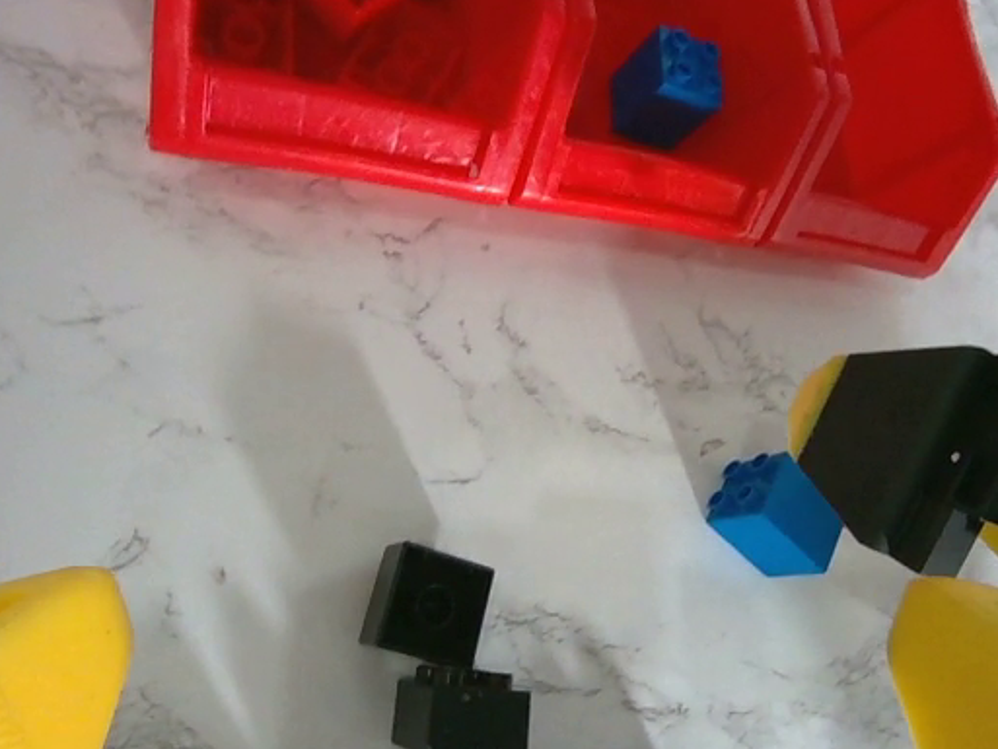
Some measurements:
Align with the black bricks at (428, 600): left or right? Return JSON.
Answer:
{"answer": "left"}
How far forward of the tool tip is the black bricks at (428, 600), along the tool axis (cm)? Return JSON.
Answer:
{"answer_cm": 9.9}
